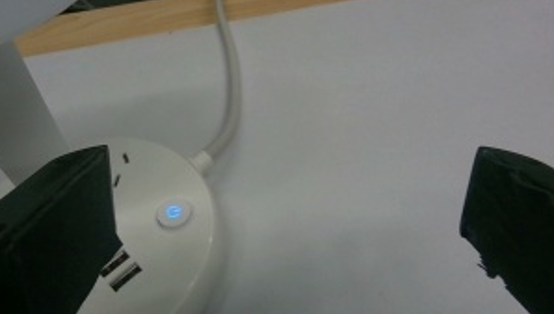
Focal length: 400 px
**Find a lit blue power button and give the pixel.**
x=173, y=212

**The point at x=253, y=214: how much farther than the point at x=502, y=266, in millimetres?**
131 millimetres

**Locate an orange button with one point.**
orange button not visible

